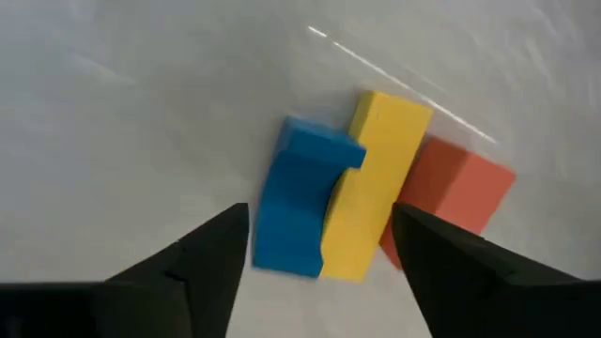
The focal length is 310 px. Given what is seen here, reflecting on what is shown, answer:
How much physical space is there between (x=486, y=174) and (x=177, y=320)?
12.4 cm

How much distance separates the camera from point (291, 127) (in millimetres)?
123

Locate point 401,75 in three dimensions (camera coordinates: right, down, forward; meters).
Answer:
(0.045, -0.040, 0.132)

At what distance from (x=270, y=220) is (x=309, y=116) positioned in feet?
0.157

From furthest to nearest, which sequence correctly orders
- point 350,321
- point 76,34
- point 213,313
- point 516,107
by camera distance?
point 350,321
point 516,107
point 76,34
point 213,313

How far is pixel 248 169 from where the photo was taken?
0.137m

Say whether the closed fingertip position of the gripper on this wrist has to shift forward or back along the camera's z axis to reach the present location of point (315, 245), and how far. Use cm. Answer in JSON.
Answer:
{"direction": "forward", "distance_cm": 2.7}

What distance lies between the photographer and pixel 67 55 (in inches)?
4.51

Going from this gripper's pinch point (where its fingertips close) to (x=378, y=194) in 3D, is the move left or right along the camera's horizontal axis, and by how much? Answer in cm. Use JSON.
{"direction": "right", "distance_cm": 2.4}

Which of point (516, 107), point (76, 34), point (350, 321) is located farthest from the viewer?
point (350, 321)

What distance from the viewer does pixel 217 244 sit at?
7.4 centimetres

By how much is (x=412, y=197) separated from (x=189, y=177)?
10.1 cm

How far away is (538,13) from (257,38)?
122 mm

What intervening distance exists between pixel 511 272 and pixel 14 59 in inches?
6.64

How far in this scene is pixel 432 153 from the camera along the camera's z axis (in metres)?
0.138

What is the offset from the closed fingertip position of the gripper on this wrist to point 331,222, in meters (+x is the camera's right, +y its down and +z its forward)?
(0.004, 0.005, 0.025)

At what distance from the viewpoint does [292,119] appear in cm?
13.1

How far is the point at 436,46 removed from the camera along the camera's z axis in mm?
130

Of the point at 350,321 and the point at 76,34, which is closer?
the point at 76,34

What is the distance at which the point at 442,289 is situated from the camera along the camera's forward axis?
0.078m

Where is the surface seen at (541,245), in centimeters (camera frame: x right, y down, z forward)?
(13.8, 4.4, 17.2)

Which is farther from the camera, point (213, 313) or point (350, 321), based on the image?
point (350, 321)

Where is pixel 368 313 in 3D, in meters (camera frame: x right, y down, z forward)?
(0.039, 0.082, 0.171)

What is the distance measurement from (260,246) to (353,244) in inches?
1.65

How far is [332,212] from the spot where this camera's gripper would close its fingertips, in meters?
0.024

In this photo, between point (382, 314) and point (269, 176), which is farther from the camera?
point (382, 314)

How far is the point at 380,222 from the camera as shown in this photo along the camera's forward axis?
137 mm
